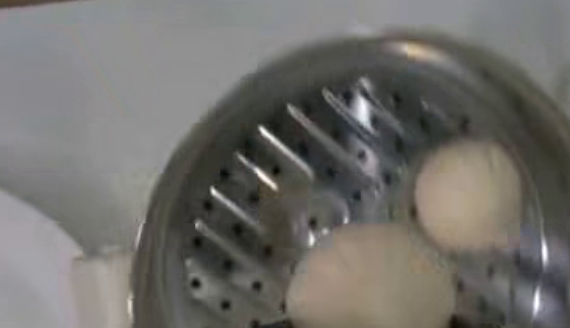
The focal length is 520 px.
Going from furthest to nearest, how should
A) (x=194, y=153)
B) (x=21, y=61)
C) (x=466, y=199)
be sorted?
(x=21, y=61) > (x=466, y=199) > (x=194, y=153)

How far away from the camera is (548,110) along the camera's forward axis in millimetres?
299

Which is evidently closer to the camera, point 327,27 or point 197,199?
point 197,199

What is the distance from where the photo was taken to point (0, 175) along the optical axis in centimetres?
47.4

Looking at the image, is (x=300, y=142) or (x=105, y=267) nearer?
(x=105, y=267)

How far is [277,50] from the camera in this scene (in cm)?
49.4

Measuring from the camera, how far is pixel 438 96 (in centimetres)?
35.2

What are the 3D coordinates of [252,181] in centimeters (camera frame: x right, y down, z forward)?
(-2.0, 1.2, 34.6)

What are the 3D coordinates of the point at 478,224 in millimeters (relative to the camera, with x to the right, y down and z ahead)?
(127, 39, 322)

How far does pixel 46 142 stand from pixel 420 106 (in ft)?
1.054

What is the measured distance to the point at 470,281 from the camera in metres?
0.369

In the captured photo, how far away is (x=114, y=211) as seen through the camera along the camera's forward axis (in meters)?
0.484

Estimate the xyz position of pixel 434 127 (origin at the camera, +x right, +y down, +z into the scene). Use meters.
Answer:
(0.106, -0.026, 0.357)

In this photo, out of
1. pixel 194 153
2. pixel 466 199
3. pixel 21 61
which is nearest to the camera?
pixel 194 153

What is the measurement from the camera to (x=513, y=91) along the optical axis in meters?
0.303

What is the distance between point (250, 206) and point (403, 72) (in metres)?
0.135

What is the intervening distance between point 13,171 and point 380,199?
1.045 feet

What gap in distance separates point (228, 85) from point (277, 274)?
0.680 feet

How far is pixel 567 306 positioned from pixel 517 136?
124 mm

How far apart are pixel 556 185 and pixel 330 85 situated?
0.166 m

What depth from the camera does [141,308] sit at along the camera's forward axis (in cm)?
27.4

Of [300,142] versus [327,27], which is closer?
[300,142]

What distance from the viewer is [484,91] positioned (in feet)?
1.060
